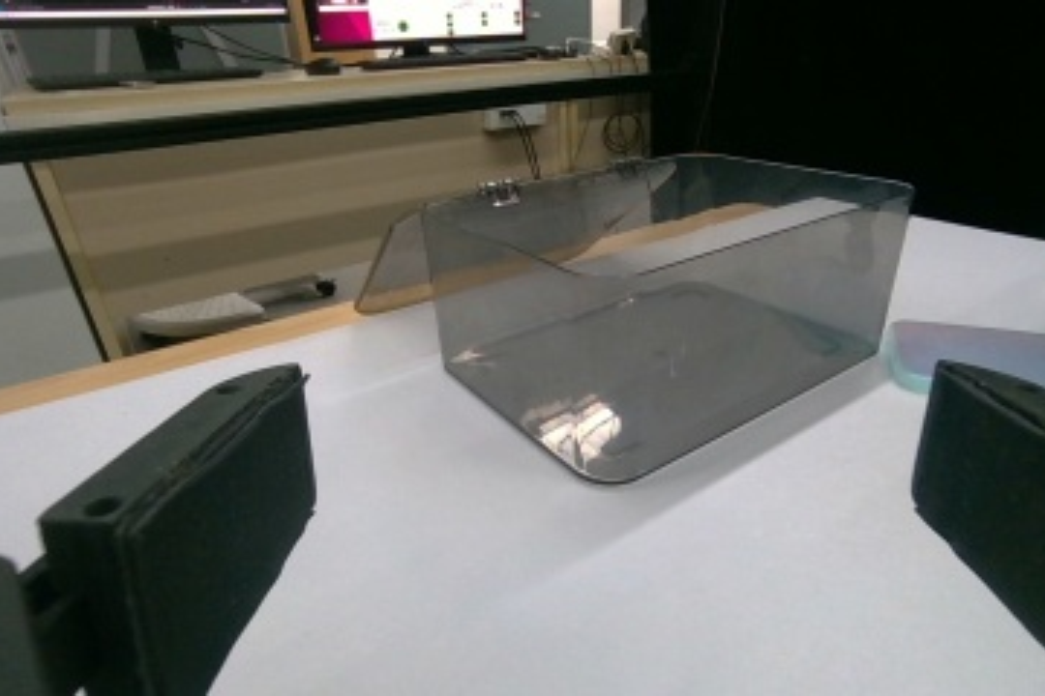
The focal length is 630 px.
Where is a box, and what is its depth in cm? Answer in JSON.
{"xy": [683, 291], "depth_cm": 25.0}
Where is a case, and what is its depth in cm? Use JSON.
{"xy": [1005, 355], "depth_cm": 35.9}
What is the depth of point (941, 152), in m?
1.23
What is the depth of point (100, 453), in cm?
31.3
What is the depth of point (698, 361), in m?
0.27
